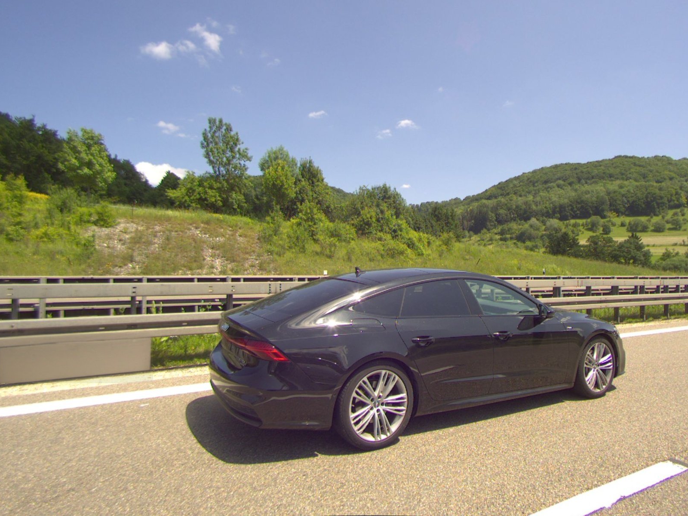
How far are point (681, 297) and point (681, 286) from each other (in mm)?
1215

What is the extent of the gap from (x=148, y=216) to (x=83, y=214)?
4.46 metres

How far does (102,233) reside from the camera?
1171 inches

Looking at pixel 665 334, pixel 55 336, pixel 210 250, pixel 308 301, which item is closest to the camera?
pixel 308 301

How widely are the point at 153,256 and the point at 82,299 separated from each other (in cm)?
2189

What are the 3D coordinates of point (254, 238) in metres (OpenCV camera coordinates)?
(-7.17, -1.52, 34.65)

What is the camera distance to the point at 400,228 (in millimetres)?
40453

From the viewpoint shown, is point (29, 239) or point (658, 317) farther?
point (29, 239)

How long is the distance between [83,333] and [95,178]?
107ft

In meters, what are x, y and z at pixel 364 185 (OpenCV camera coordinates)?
(3.62, -11.96, 72.59)

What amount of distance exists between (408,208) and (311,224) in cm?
3360

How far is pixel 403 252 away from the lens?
3754 cm

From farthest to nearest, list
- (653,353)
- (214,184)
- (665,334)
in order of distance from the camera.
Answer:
(214,184)
(665,334)
(653,353)

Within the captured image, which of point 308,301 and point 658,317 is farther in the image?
point 658,317

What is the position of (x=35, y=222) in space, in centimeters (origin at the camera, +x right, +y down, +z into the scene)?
(-1980, -216, 2866)

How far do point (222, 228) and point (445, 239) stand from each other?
845 inches

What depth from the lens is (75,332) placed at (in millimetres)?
5516

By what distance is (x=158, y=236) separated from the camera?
31312 mm

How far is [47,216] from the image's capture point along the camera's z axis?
94.0 feet

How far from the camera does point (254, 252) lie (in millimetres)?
31920

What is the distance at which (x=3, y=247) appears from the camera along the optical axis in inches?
989

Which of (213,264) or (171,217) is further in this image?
(171,217)

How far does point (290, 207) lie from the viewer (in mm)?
53990
